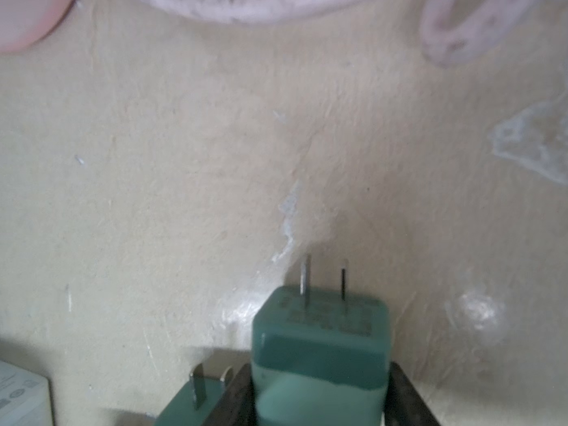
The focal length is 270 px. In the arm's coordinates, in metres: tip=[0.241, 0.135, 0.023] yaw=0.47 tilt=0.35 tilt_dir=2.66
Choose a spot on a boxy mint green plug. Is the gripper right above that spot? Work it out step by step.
Boxy mint green plug: at (321, 333)
Where the gripper would land: (322, 383)
Gap right in the picture ≈ 0.002 m
Gap up in the picture ≈ 0.025 m
Picture right, in the arm's axes = (cos(yaw), sin(yaw)) = (cos(0.47), sin(0.47)) = (0.892, 0.453)
Picture up, in the arm's axes = (-sin(yaw), cos(yaw)) = (-0.453, 0.892)
Move = gap right × picture right + gap up × picture up = 0.002 × (0.892, 0.453) + 0.025 × (-0.453, 0.892) = (-0.010, 0.023) m
Target = tip + move = (0.241, 0.135) + (-0.010, 0.023) = (0.231, 0.158) m
Distance to move = √((-0.010)² + 0.023²) = 0.025 m
Lined up (within 0.02 m)? 0.025 ≥ 0.02, so no
